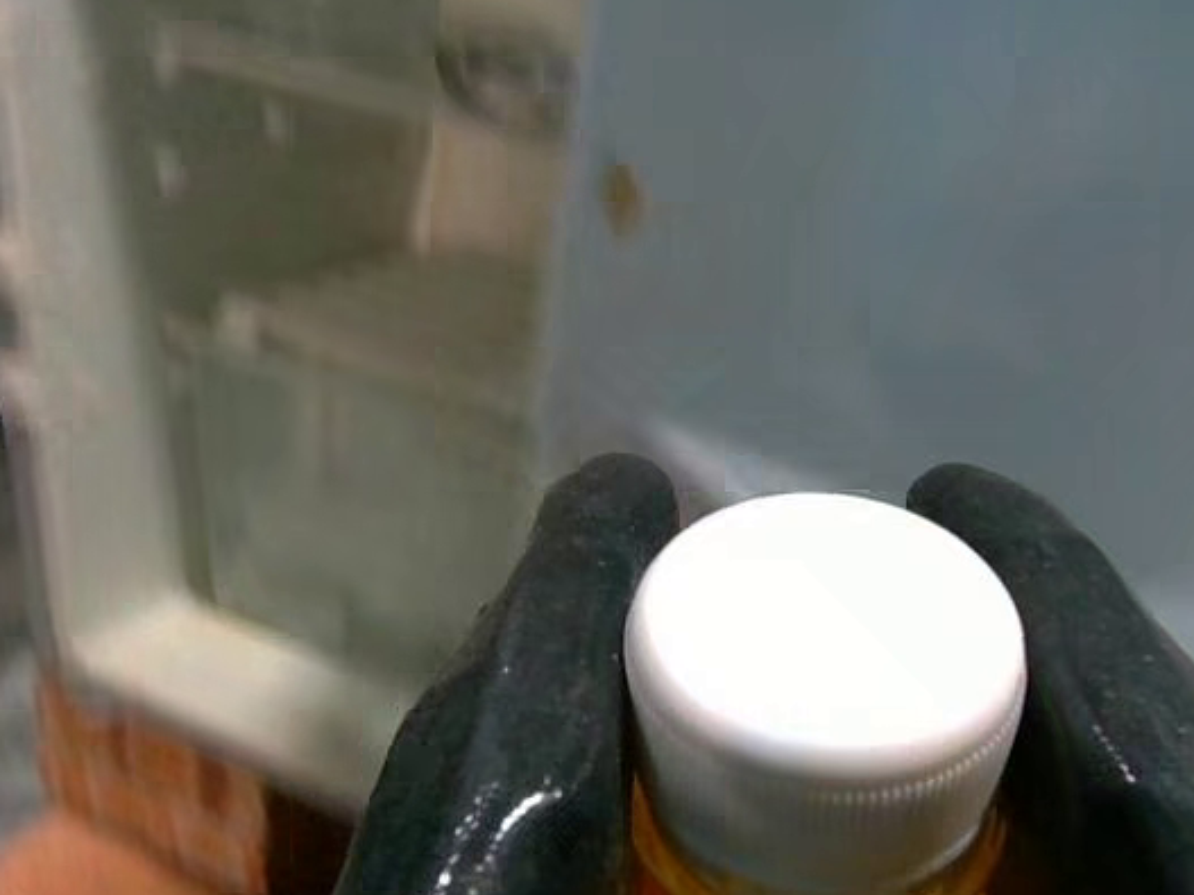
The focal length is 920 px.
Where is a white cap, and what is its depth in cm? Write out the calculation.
Position in the image: (823, 646)
Opposite edges: (635, 708), (1020, 708)
Apparent size = 1020 − 635 = 385 px
Physical size ≈ 2.6 cm
Distance from the camera = focal length × physical size ÷ apparent size = 920 × 2.6 ÷ 385 = 6.2 cm
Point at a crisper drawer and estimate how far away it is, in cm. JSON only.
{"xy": [365, 499], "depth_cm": 59.8}
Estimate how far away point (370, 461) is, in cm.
58.4
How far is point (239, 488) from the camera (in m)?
0.630
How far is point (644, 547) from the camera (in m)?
0.076
